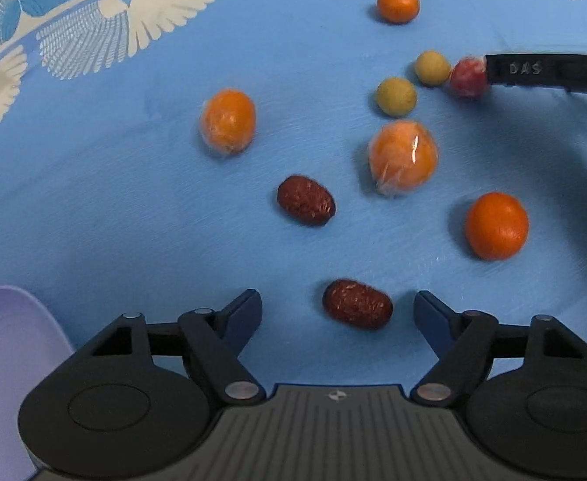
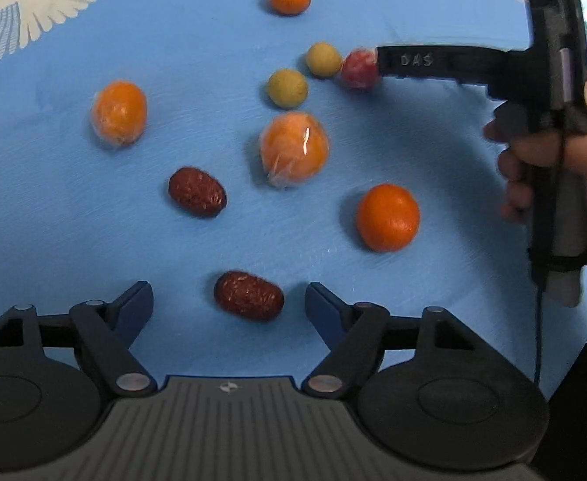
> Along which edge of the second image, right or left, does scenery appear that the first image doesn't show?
Right.
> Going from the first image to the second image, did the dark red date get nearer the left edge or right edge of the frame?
Left edge.
